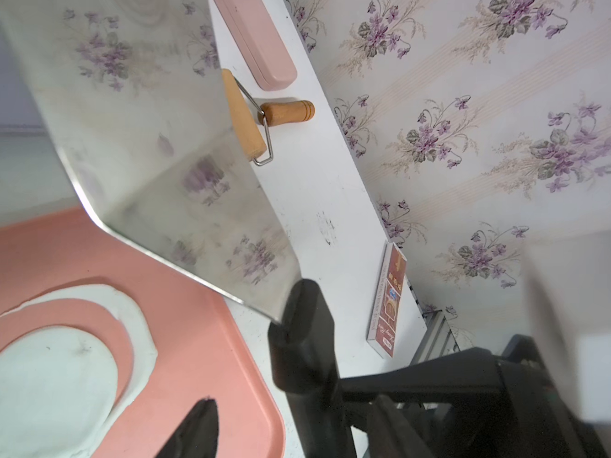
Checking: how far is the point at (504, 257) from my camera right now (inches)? It's about 23 in away.
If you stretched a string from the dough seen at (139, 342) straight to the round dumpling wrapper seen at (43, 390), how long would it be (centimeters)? 6 cm or so.
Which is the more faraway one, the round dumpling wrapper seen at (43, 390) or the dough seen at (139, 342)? The dough is further.
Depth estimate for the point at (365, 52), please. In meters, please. It's about 0.61 m away.
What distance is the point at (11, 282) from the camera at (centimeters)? It's about 20 cm away.
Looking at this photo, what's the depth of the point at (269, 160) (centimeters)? Looks like 40 cm.
